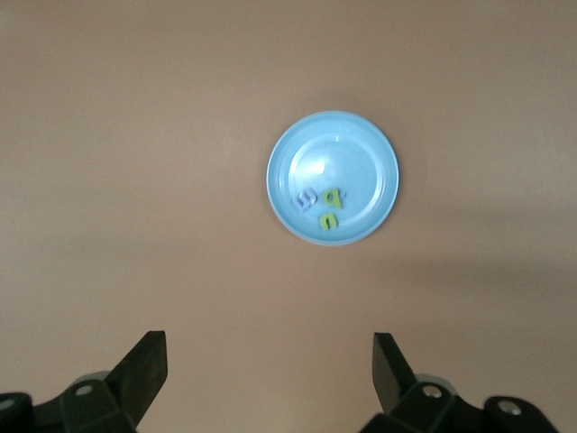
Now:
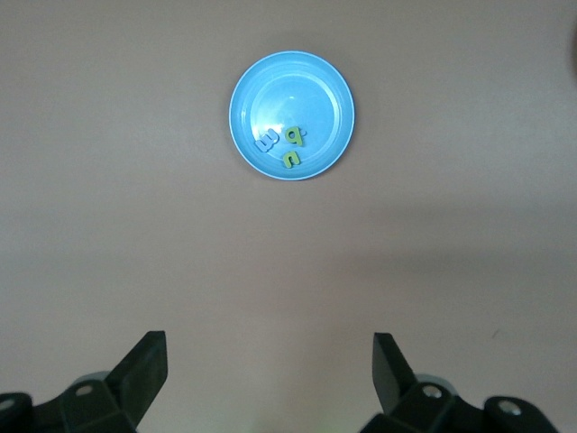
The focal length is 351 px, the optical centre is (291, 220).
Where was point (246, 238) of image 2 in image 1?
[276, 296]
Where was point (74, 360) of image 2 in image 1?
hidden
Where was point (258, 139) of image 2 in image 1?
[295, 198]
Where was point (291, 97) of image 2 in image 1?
[332, 158]
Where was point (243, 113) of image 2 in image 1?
[282, 170]
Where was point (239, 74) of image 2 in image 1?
[280, 130]
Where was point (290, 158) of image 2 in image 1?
[328, 220]
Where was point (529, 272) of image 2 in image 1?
out of view
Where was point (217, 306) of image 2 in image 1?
[242, 360]
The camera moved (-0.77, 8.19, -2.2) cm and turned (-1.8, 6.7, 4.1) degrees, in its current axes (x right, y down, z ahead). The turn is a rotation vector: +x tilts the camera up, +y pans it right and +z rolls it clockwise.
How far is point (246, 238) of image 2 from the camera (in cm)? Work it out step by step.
Same point in image 1: (276, 296)
Lens distortion: small
With the camera's turn undone = (276, 296) rotated by (1.8, -6.7, -4.1) degrees = (240, 288)
Shift in y = 288 - 238 = 50 px
Pixels from centre = 288 - 220 = 68 px
Depth = (focal length · move down - pixels from centre · move ahead) / shift = (351 · 8.19 - 68 · (-2.2)) / 50 = (2874.69 - (-149.6)) / 50 = 3024.29 / 50 = 60.5 cm
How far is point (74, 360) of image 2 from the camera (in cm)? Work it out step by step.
Same point in image 1: hidden, so can't triangulate
Depth by eye ≈ 67.1 cm
